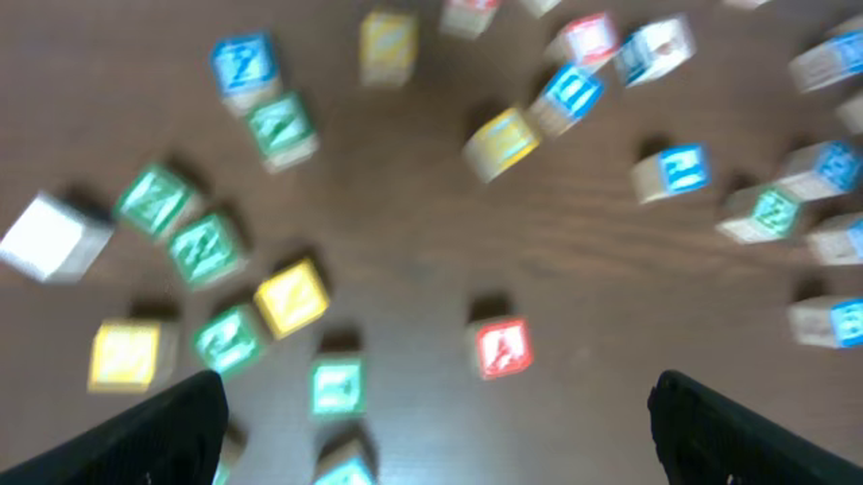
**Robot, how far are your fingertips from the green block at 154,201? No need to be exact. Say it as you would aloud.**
nine inches

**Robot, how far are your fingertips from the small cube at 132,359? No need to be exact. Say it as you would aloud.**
eight inches

